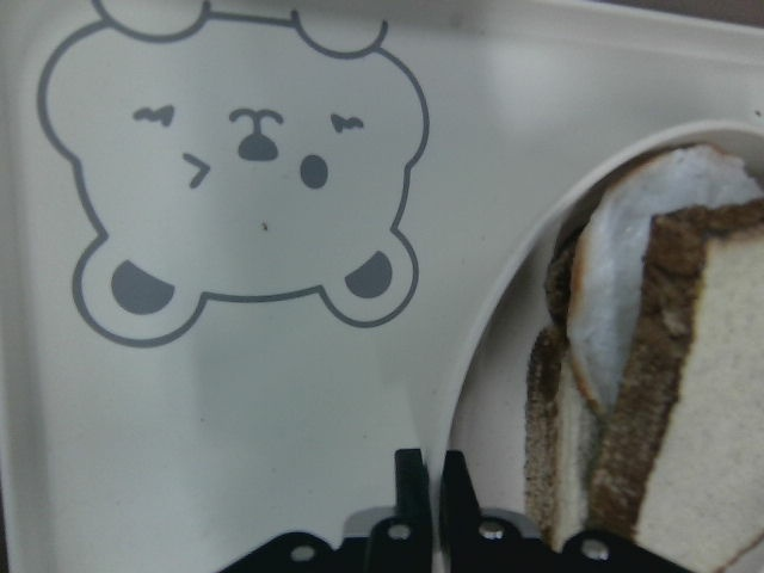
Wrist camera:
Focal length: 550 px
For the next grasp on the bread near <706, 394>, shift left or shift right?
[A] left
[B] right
[B] right

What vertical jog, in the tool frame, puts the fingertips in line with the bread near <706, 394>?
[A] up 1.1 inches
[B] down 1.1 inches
[A] up 1.1 inches

